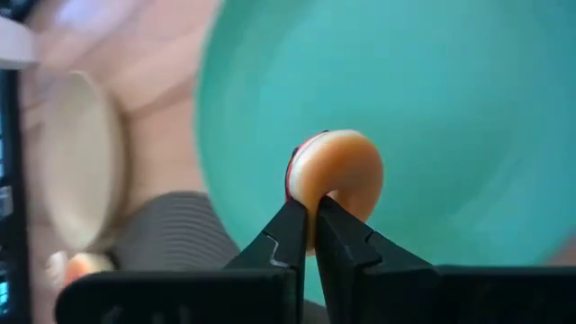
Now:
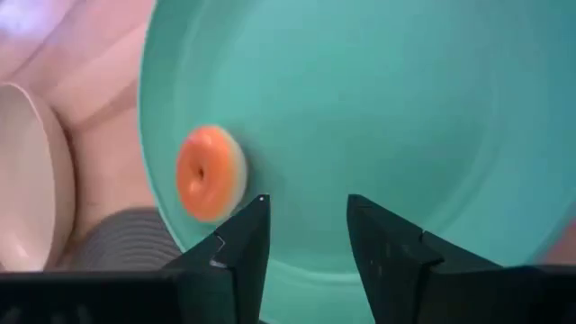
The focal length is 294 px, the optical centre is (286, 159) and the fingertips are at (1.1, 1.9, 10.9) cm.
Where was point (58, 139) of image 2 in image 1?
[115, 123]
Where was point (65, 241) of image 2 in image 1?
[115, 216]
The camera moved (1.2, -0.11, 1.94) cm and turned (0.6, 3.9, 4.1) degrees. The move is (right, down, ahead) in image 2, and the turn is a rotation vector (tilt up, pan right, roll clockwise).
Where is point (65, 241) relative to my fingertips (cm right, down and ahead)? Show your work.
Match in image 1: (115, 216)
Lens distortion: small
With the camera's turn undone = (115, 216) rotated by (-0.6, -3.9, -4.1) degrees = (92, 235)
Shift in x = 92 - 65 = 27 px
Pixels from centre = 92 - 286 = -194 px
Depth = (focal length * move right - pixels from centre * move ahead) / shift = (294 * 1.2 - (-194) * 1.94) / 27 = (352.8 - (-376.36)) / 27 = 729.16 / 27 = 27.0 cm
Right of the camera ≈ -20.6 cm
Down from the camera ≈ 7.7 cm
From the fingertips = (right, down, depth) - fingertips = (-20.6, 7.7, 27.0) - (1.1, 1.9, 10.9) = (-21.7, 5.8, 16.1) cm
Would the fingertips close on that exact spot? no
